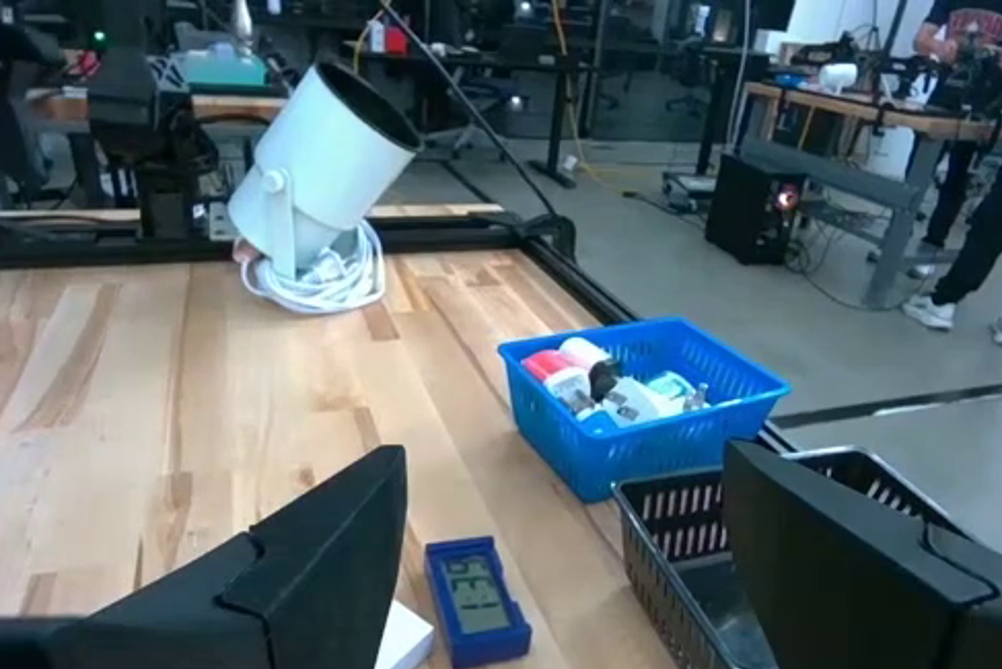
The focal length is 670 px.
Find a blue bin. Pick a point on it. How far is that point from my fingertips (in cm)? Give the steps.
Where the fingertips would meet: at (581, 484), depth ~ 10.9 cm
Blue bin: at (657, 346), depth ~ 48.7 cm
Ahead = object depth - fingertip depth = 48.7 - 10.9 = 37.8 cm
Right of the fingertips ~ 9.2 cm
Down from the fingertips ~ -3.6 cm
Total distance = sqrt(ahead**2 + right**2 + down**2) = sqrt(37.8**2 + 9.2**2 + (-3.6)**2) = 39.1 cm
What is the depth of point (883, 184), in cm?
297.7
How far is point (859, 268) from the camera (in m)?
3.606
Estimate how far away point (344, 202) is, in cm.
58.1
